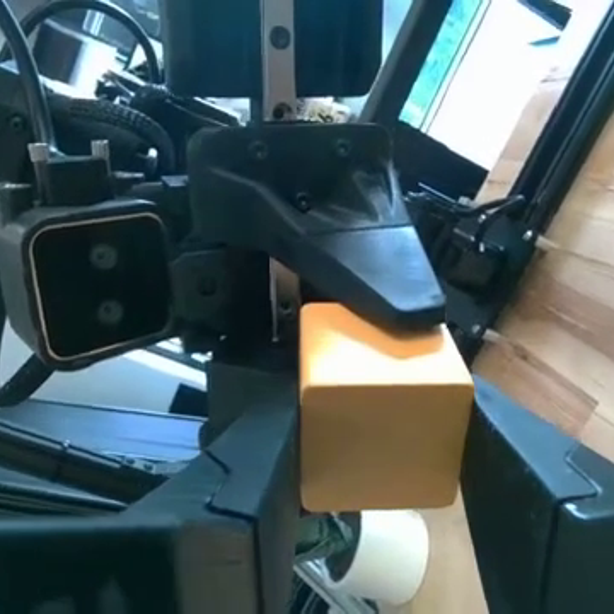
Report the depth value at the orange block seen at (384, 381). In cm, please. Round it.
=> 9 centimeters
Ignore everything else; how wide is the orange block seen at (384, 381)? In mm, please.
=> 28 millimeters
